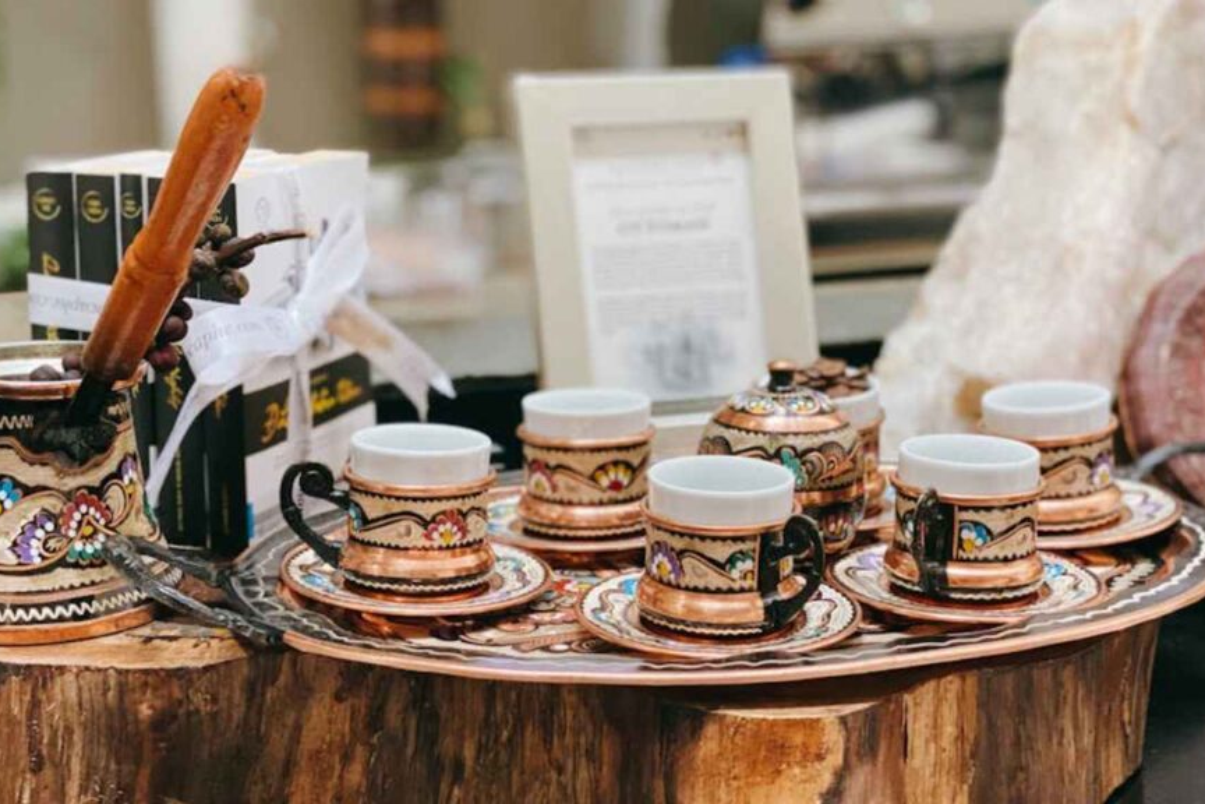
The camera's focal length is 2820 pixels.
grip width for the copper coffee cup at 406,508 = 2.4in
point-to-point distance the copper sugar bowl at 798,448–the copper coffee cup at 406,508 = 6.2in
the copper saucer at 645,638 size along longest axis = 4.0in
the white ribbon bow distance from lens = 44.3in
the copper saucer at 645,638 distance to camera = 39.4in
